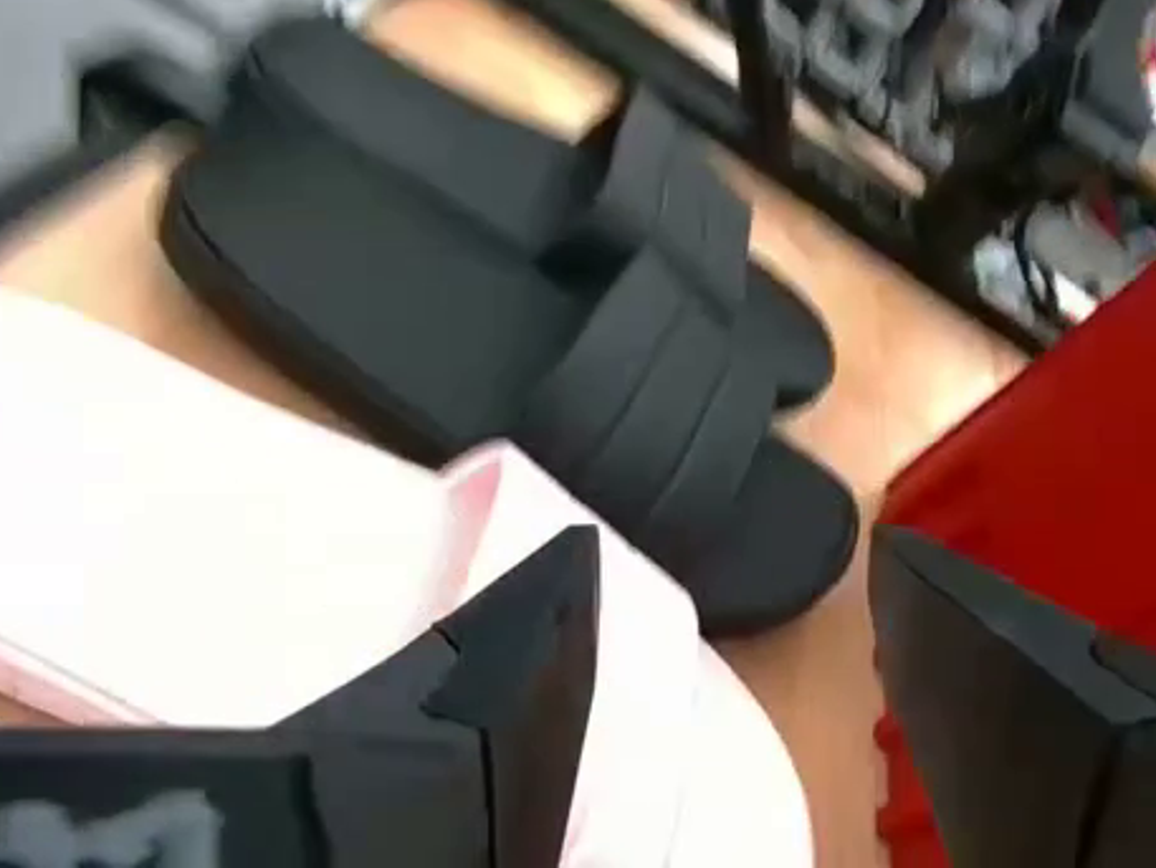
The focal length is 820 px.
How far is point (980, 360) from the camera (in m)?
0.506
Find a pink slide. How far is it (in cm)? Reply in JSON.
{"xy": [147, 552], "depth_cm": 17.5}
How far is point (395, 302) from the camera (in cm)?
25.2
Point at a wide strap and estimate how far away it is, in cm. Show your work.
Pixel: (641, 428)
Endpoints: (576, 338), (742, 475)
Span in the image = sqrt((742 - 576)^2 + (475 - 338)^2) = 215 px
Actual span: about 6.9 cm
Depth = focal length * actual span / span in the image = 820 * 6.9 / 215 = 26.3 cm
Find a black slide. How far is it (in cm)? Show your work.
Pixel: (466, 345)
Endpoints: (201, 144), (857, 526)
Span in the image = sqrt((857 - 201)^2 + (526 - 144)^2) = 759 px
Actual span: about 25.4 cm
Depth = focal length * actual span / span in the image = 820 * 25.4 / 759 = 27.4 cm
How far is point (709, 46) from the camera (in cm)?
54.9
